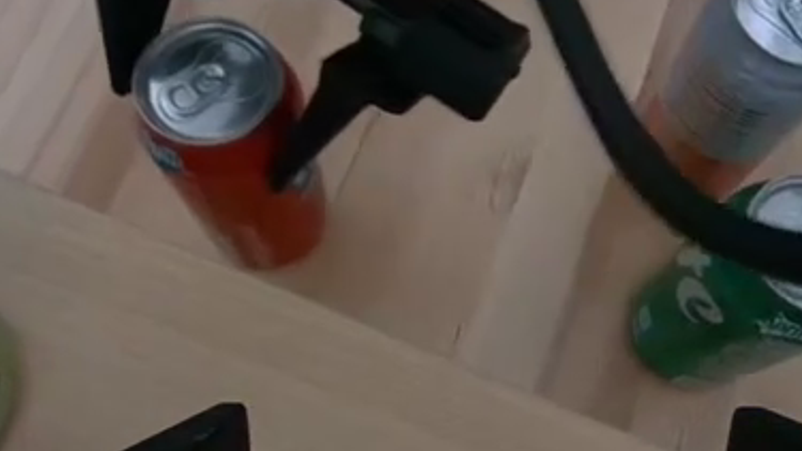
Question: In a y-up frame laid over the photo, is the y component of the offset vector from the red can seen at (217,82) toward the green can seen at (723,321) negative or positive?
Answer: negative

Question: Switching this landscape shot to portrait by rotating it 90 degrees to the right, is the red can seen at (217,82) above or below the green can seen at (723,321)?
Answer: above

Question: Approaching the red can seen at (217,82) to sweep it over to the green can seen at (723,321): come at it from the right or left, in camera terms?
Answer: left

